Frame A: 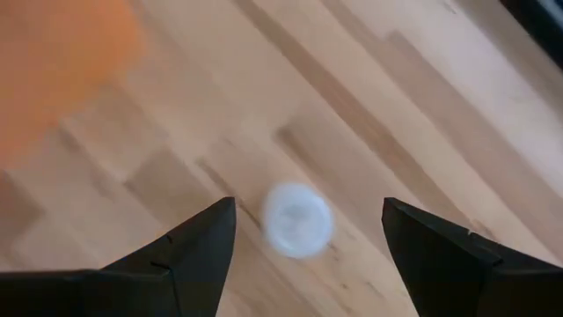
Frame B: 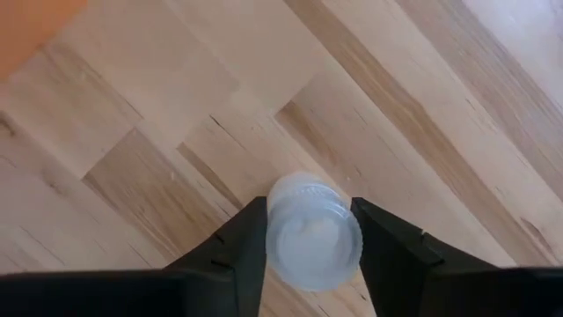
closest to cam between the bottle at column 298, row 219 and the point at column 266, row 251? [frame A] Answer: The bottle at column 298, row 219 is in front.
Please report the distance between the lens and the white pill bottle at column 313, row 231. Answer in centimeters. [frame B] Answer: Somewhere near 8.8 centimeters.
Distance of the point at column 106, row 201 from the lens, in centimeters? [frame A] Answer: It's 18.1 centimeters away.
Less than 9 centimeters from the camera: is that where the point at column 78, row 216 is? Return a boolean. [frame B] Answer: false
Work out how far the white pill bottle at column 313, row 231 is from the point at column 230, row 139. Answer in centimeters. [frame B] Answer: Looks like 7.5 centimeters.
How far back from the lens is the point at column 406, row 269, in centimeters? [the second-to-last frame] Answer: The camera is 8.9 centimeters from the point at column 406, row 269.
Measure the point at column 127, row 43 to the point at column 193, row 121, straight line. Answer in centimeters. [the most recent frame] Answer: I get 4.9 centimeters.
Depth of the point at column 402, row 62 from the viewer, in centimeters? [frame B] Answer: Maybe 14.8 centimeters.
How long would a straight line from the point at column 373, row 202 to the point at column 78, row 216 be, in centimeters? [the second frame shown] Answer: About 15.1 centimeters.
